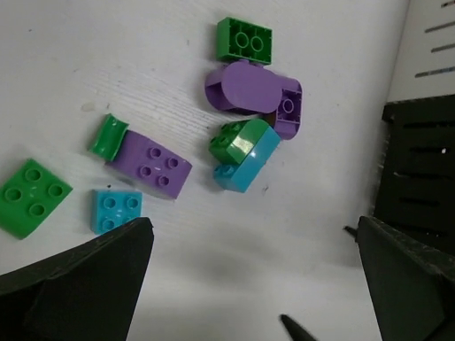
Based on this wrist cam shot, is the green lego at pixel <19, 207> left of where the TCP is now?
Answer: yes
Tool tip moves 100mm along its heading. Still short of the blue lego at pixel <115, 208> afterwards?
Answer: no
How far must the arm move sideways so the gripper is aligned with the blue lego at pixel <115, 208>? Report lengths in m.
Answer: left by 0.103m
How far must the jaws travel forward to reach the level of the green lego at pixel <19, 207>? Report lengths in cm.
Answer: roughly 4.4cm
